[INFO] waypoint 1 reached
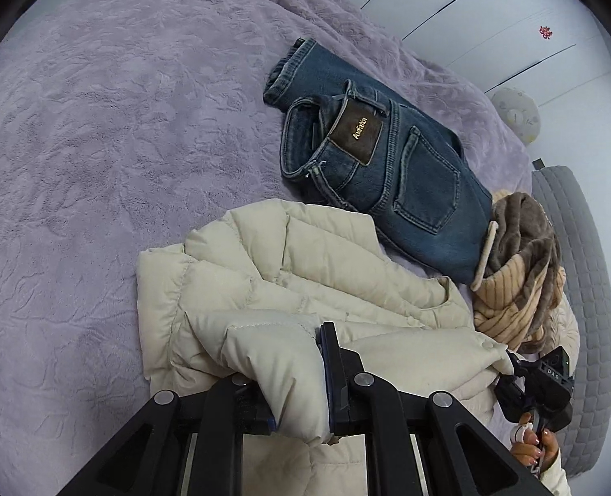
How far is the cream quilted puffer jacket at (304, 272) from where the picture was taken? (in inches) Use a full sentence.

The distance between the lens and the cream quilted puffer jacket at (304, 272) is 7 in.

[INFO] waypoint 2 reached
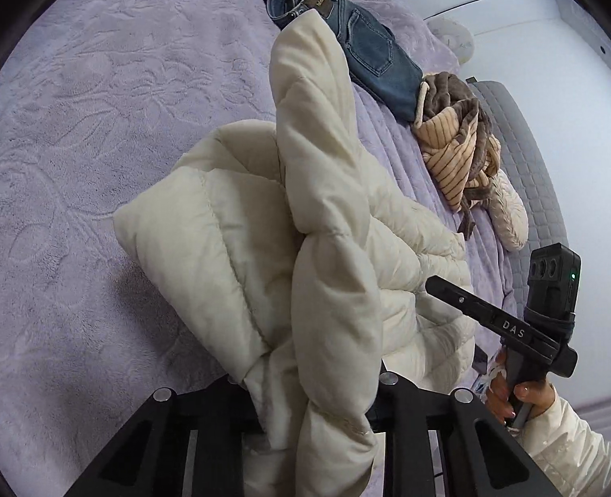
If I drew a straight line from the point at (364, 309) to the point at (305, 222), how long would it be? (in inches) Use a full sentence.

The actual distance between the point at (364, 309) and the point at (305, 222) is close to 1 in.

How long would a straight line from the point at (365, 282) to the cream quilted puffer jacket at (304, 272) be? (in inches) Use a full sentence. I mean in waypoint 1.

From the point at (365, 282) to the cream quilted puffer jacket at (304, 272) it is 2 in.

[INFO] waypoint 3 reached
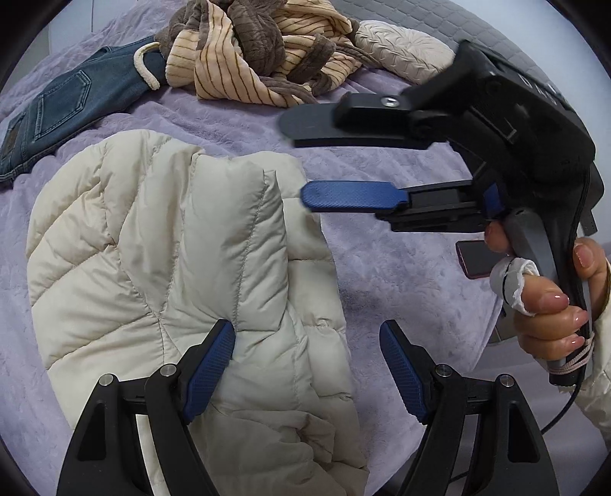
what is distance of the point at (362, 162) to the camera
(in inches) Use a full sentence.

The estimated depth of the point at (362, 162) from the camera is 14 in.

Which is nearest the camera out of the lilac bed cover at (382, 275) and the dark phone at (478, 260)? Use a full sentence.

For the lilac bed cover at (382, 275) versus the dark phone at (478, 260), closer to the camera is the lilac bed cover.

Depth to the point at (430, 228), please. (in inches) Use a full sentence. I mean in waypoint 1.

The point at (430, 228) has a depth from the camera of 13 in.

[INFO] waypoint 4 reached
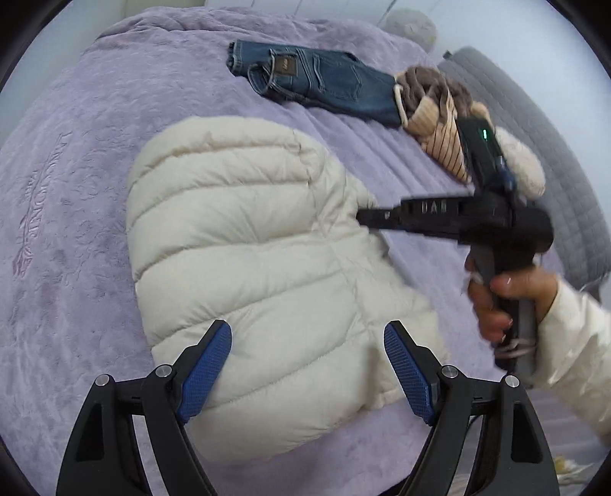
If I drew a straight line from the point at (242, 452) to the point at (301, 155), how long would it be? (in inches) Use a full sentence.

In the real scene, the point at (242, 452) and the point at (301, 155) are separated by 9 in, point to point.

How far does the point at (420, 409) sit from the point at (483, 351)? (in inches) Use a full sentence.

The actual distance between the point at (483, 351) and the point at (420, 409) is close to 15 in.

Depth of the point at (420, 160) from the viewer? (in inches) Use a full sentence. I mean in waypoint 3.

From the lens, the point at (420, 160) is about 16 in away.

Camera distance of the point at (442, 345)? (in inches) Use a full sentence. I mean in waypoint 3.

Seen from the camera, the point at (442, 345) lies at a depth of 11 in.

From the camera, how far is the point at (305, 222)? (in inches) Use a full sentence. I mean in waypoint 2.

The point at (305, 222) lies at roughly 3 in from the camera.

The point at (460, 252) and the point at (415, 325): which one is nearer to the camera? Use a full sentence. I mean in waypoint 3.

Of the point at (460, 252) and the point at (415, 325), the shallower in depth is the point at (415, 325).

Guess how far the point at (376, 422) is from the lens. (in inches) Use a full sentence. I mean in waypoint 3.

Relative to the camera, the point at (376, 422) sits at a depth of 8 in.

